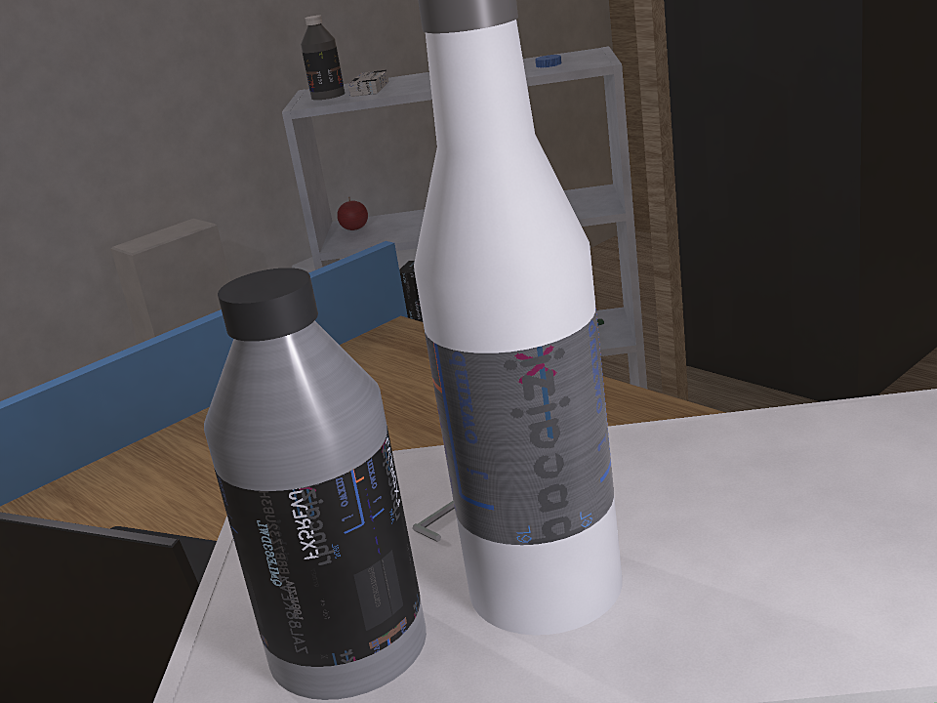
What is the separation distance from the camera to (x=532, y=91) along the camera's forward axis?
3.968m

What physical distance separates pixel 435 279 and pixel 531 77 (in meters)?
1.671

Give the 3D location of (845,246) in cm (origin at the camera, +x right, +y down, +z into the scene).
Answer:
(96.5, -26.8, 275.4)

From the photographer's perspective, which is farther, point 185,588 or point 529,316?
point 185,588

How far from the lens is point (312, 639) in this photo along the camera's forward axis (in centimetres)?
36.8

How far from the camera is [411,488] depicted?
501 mm

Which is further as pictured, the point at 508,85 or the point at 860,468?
the point at 860,468

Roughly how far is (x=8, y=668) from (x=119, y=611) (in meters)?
0.185

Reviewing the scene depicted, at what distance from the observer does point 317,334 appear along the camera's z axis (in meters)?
0.351

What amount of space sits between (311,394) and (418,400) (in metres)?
0.969

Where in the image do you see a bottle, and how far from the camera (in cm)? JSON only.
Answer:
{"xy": [311, 495], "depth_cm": 34.5}

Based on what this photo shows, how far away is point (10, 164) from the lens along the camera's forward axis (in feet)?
8.887

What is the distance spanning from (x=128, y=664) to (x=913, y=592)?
0.580 metres

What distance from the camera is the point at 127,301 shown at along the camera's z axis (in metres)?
2.535

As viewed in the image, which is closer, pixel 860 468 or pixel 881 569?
pixel 881 569

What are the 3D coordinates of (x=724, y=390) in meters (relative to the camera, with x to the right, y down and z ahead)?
(0.748, 0.112, 3.143)

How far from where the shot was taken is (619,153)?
202.6 centimetres

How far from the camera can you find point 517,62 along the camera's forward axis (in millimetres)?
332
